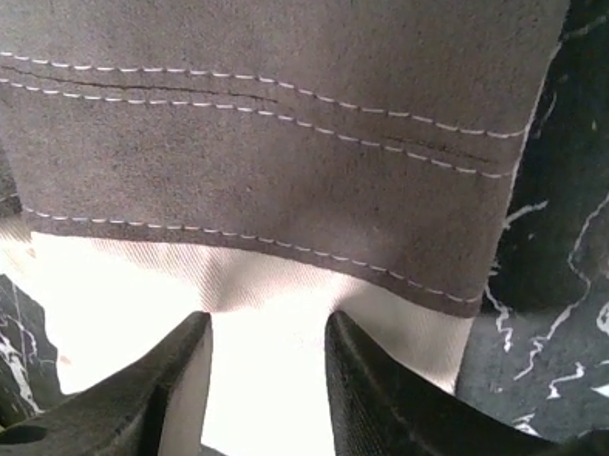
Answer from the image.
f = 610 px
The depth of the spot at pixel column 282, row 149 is 0.12 m.
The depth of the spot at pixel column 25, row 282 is 0.17 m.
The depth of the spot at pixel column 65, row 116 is 0.12 m.
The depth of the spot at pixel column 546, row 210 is 0.12 m.
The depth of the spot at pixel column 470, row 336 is 0.14 m.
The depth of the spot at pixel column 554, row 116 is 0.11 m.
